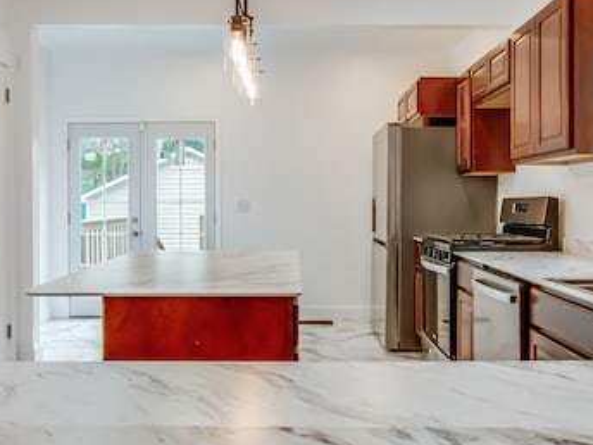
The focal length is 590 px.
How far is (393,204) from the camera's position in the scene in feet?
14.7

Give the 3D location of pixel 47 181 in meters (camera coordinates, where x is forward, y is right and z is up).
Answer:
(5.77, -2.35, 0.39)

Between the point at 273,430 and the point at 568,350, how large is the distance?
171cm

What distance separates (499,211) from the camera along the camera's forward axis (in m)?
4.43

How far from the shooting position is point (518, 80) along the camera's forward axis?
315 centimetres

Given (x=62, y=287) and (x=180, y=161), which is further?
(x=180, y=161)

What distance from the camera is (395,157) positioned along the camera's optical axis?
446 cm

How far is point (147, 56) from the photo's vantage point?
574cm

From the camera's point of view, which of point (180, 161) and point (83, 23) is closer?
point (83, 23)

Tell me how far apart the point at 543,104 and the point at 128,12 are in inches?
111

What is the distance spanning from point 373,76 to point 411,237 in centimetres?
196

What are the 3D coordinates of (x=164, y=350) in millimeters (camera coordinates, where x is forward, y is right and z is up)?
(2277, -491, -482)

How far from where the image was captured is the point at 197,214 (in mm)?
5840

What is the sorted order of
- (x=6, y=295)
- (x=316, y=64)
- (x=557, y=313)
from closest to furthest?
1. (x=557, y=313)
2. (x=6, y=295)
3. (x=316, y=64)

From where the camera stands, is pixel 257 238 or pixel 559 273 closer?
pixel 559 273

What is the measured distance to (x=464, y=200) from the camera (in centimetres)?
451

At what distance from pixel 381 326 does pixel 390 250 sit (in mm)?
674

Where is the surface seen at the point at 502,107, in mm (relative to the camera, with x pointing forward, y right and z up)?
(3983, 1419, 788)

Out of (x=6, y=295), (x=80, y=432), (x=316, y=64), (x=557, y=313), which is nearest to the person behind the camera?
(x=80, y=432)

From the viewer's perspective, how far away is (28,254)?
13.6 feet

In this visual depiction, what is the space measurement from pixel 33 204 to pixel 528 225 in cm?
329

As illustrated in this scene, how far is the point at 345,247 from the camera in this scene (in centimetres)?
576

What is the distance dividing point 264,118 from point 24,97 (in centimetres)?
222
